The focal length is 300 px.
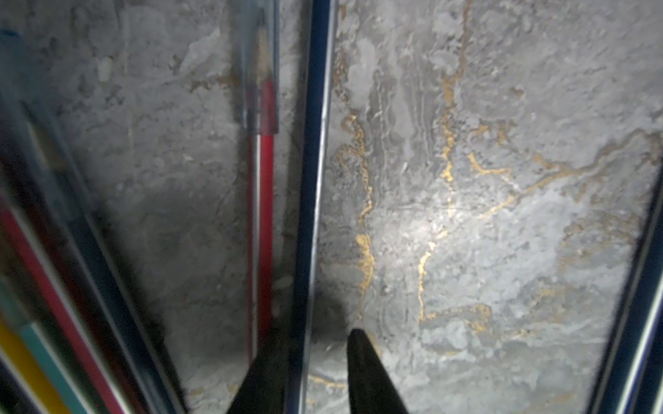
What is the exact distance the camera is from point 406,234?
99 mm

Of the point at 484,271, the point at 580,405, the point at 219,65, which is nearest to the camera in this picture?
the point at 219,65

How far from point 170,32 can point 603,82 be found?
0.418 feet

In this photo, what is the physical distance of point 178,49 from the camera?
77 millimetres

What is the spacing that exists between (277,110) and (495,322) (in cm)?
10.1

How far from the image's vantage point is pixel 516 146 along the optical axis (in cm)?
9.4

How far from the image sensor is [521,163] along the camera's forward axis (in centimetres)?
9.6

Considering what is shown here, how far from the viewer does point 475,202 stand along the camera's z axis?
0.098 m

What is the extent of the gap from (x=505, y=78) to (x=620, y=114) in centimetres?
4.0

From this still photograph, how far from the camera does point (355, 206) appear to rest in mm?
94

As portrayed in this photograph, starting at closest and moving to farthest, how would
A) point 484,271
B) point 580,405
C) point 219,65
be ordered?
point 219,65 → point 484,271 → point 580,405

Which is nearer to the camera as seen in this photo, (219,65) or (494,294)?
(219,65)

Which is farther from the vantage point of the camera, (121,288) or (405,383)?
(405,383)

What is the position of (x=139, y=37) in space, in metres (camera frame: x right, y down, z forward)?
(-0.052, -0.043, 0.076)

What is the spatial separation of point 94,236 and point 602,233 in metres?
0.163

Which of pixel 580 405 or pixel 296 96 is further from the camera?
pixel 580 405

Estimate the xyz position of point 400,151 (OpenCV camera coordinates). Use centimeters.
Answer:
(2.1, -1.6, 9.1)

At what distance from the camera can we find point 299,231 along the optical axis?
9.2 cm

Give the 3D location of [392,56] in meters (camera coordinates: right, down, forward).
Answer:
(0.017, -0.041, 0.083)

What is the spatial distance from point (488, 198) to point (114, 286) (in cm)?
12.0

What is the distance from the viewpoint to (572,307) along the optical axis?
11.2cm

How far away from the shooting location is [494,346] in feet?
0.374

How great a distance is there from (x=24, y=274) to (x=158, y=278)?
37 mm
